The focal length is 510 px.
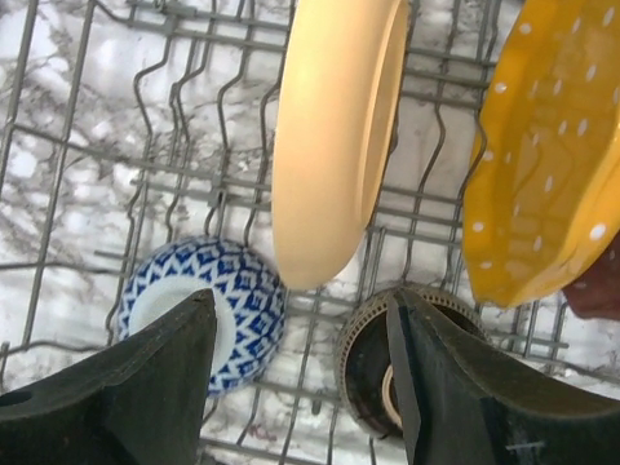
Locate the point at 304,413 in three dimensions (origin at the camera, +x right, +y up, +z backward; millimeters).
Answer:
(-4, -135, -375)

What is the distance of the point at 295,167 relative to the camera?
0.622 ft

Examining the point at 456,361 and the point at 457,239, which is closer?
the point at 456,361

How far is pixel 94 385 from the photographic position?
8.2cm

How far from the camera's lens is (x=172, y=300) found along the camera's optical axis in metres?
0.317

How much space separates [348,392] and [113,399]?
0.867ft

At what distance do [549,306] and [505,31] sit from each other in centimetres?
20.2

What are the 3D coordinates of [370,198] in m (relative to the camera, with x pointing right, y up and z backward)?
(0.031, 0.018, -0.264)

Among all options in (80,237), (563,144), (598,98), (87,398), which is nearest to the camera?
(87,398)

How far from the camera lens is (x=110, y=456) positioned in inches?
3.06

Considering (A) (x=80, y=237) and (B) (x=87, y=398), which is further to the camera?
(A) (x=80, y=237)

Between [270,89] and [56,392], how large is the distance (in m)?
0.321

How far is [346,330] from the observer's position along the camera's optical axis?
1.123 feet

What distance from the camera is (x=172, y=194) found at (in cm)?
38.3

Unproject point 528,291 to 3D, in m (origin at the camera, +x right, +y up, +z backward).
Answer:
(0.097, -0.026, -0.220)

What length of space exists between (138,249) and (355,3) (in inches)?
10.49

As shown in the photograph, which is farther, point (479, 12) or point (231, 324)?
point (479, 12)

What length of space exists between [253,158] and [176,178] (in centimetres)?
6.1

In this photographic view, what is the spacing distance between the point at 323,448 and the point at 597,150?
27.9 centimetres

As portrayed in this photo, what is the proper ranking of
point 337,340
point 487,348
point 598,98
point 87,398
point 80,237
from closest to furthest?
point 87,398 < point 487,348 < point 598,98 < point 337,340 < point 80,237

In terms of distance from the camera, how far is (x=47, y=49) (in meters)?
0.392

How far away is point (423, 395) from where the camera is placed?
106 millimetres

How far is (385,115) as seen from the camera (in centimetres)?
26.9
